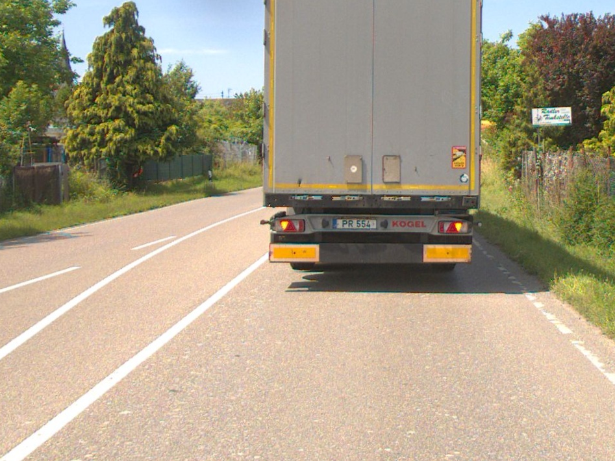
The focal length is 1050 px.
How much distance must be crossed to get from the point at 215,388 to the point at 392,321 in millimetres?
3264

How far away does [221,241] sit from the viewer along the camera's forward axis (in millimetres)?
20226

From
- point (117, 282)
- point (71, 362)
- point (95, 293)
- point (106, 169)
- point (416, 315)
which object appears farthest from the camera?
point (106, 169)

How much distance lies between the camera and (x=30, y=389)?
739cm

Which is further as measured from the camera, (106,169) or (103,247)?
(106,169)

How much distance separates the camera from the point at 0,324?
10.3m

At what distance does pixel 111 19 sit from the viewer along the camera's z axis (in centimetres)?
4393

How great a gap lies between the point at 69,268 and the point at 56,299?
336cm

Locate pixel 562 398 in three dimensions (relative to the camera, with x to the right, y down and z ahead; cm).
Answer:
(166, 105, 679)

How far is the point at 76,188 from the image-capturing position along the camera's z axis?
38.5 m

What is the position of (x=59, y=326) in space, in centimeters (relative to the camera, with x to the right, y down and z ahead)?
(-229, 84, 1011)

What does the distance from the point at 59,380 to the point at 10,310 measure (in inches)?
149

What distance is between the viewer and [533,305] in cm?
1126

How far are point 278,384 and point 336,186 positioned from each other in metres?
4.85

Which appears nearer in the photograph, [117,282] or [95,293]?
[95,293]

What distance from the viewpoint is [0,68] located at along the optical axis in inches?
2158

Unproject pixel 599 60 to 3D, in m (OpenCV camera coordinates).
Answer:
(11.90, -6.62, 41.60)

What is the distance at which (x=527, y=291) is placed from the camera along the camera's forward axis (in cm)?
1245

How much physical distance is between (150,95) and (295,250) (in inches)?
1297

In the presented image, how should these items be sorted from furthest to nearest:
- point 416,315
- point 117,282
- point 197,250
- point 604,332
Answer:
point 197,250 > point 117,282 > point 416,315 > point 604,332

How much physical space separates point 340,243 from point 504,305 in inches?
102

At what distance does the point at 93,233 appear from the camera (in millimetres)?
24180
